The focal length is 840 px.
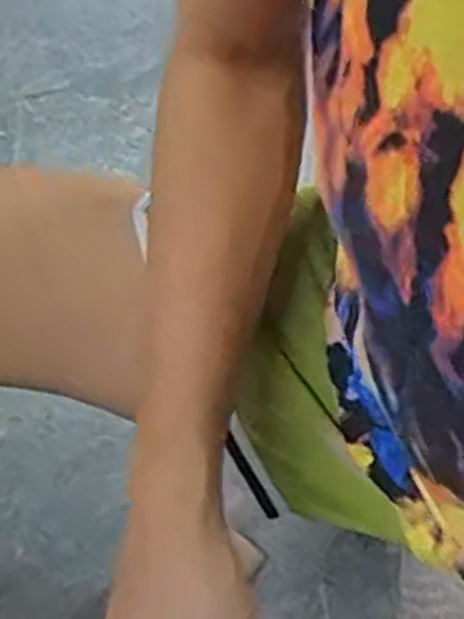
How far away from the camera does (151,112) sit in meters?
1.17

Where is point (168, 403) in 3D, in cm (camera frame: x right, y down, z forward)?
(-2.9, 4.2, 38.9)

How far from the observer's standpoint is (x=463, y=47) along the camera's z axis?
21.2 centimetres

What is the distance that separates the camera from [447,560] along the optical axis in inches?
17.52

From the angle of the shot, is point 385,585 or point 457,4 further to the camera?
point 385,585

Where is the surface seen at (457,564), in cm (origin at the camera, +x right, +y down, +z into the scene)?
(11.5, 12.8, 44.1)

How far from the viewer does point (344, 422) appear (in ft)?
1.50

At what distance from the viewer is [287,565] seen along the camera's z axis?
2.321 ft

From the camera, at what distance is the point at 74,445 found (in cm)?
80.3

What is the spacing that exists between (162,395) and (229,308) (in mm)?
50

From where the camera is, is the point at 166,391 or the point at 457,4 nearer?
the point at 457,4

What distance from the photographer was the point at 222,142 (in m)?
0.39

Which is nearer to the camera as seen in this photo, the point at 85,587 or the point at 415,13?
the point at 415,13

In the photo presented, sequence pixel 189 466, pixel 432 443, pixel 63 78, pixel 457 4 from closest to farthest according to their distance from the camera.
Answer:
pixel 457 4, pixel 432 443, pixel 189 466, pixel 63 78

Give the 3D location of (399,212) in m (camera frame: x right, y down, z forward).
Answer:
(0.054, -0.032, 0.268)

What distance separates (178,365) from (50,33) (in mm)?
1106

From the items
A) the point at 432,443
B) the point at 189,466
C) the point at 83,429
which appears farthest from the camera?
the point at 83,429

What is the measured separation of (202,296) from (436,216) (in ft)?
0.52

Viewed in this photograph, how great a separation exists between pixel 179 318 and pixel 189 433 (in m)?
0.05

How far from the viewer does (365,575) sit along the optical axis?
2.291 ft

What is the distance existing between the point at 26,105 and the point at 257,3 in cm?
92.3

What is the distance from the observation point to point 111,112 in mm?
1177

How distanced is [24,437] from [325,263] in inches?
18.04
